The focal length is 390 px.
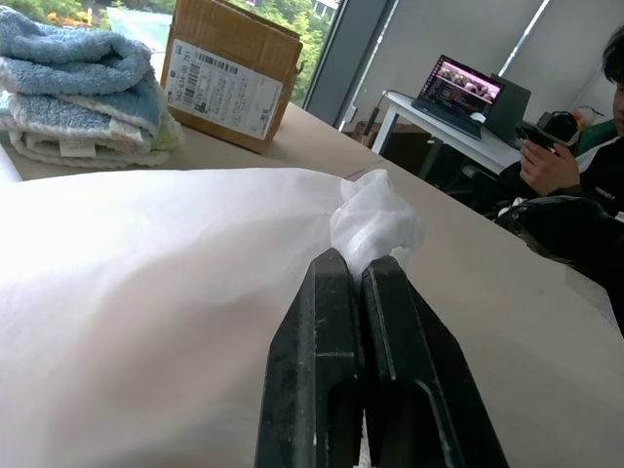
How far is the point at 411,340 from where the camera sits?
0.062 metres

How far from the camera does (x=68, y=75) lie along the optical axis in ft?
0.883

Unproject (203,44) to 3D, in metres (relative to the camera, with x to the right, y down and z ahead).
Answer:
(-0.111, -0.193, 0.379)

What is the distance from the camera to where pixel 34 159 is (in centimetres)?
27.9

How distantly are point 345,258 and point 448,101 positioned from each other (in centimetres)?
149.7

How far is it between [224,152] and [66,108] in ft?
0.539

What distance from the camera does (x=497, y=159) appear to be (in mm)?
1178

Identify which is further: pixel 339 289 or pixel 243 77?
pixel 243 77

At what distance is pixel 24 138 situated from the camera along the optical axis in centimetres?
27.0

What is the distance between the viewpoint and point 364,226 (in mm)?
92

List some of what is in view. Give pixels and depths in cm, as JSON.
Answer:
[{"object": "person", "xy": [553, 170], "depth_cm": 75.5}]

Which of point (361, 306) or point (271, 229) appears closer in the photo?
point (361, 306)

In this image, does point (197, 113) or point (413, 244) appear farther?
point (197, 113)

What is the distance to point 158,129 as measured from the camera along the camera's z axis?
1.052ft

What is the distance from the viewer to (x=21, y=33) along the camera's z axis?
0.857 feet

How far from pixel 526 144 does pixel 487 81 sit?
0.717 meters

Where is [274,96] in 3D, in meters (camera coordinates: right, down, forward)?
(-0.042, -0.150, 0.407)

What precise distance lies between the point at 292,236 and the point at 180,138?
0.292 metres
